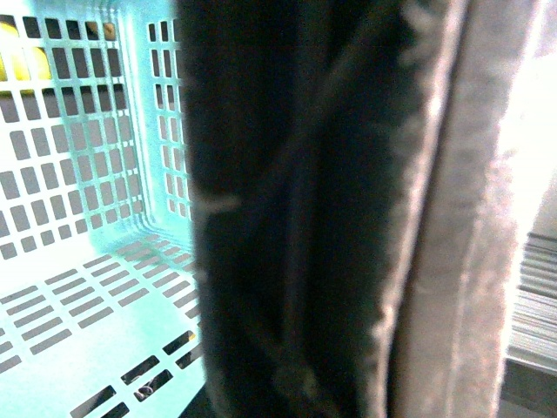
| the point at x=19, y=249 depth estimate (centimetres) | 28 |
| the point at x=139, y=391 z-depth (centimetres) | 23 |
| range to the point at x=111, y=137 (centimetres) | 32 |
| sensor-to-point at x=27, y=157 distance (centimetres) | 27 |
